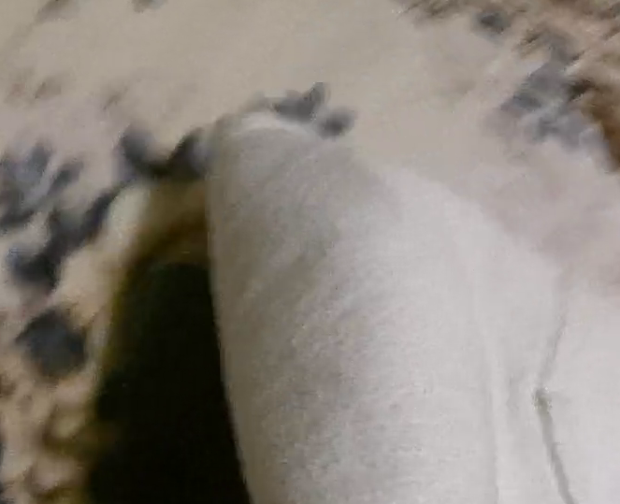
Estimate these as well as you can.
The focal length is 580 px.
Find the real distance, not the image one, between the spot at pixel column 213, row 89 and the spot at pixel column 46, row 29.

Approx. 87 millimetres.

the depth at the spot at pixel column 65, row 320?

Approx. 178 millimetres.

Camera-to-spot at pixel column 136, row 295 range?

Approx. 190 millimetres.

Please report the distance between the lens and the spot at pixel column 213, row 89.

Approx. 251 millimetres.

